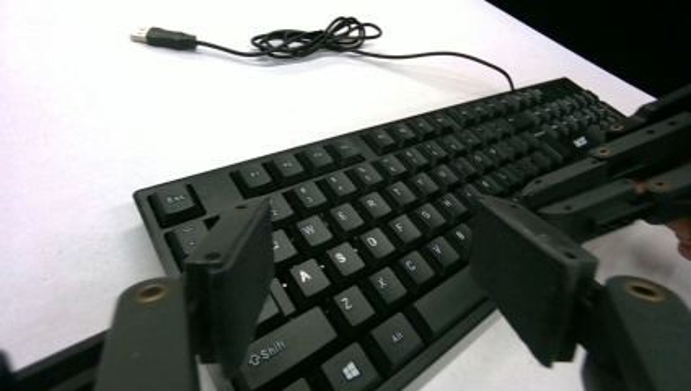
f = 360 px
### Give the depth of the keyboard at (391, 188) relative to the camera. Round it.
Around 19 cm

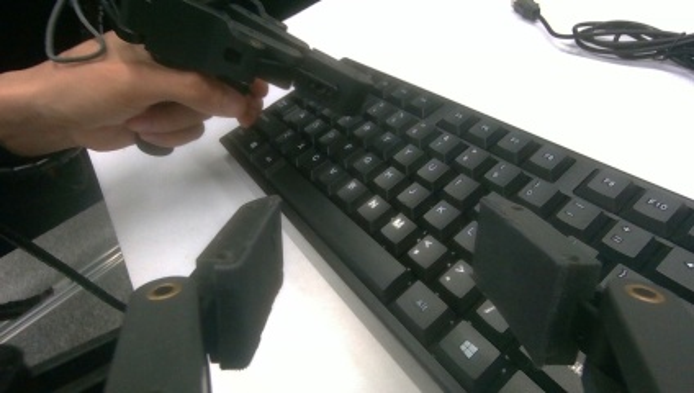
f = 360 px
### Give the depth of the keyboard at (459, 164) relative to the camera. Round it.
Around 19 cm

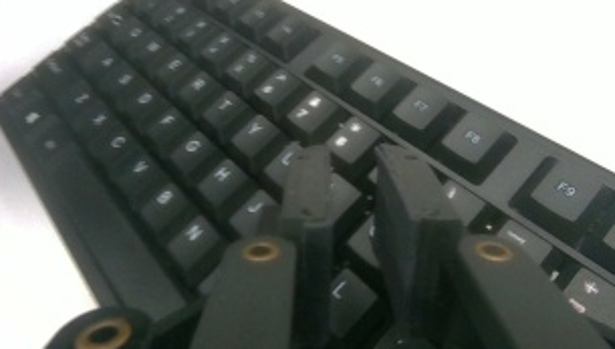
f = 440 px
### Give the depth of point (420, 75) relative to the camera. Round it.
Around 15 cm

